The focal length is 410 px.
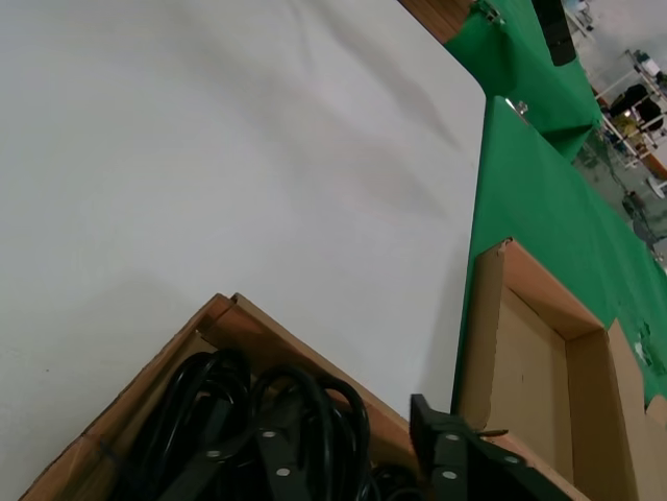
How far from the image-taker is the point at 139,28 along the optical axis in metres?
0.339

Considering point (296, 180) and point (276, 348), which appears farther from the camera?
point (296, 180)

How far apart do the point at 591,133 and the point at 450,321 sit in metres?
1.261

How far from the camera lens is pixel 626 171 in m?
4.862

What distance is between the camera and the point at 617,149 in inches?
193.35

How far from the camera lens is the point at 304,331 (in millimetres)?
298

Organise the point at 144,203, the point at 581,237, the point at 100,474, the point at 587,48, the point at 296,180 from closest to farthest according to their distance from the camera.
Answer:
the point at 100,474, the point at 144,203, the point at 296,180, the point at 581,237, the point at 587,48

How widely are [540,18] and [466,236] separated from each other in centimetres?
24.2

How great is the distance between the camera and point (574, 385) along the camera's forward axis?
18.94 inches

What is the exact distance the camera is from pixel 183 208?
285mm

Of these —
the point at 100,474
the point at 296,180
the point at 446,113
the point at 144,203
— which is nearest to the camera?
the point at 100,474

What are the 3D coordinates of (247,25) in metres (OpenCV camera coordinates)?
(-0.095, -0.246, 0.438)

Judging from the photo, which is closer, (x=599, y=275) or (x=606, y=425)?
(x=606, y=425)

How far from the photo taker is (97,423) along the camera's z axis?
0.155 metres

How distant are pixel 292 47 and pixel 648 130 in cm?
582.7

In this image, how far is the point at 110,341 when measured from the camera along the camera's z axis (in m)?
0.219

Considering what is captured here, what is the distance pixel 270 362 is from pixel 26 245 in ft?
0.477

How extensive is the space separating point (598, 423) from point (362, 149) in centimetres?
39.0

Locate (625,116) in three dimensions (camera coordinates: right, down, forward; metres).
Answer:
(3.424, -1.615, 4.764)

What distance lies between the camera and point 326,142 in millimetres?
422

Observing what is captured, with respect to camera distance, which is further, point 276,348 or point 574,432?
point 574,432

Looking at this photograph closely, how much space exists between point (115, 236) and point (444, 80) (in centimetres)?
64.5

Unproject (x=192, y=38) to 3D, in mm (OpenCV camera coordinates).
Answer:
(-133, -199, 375)
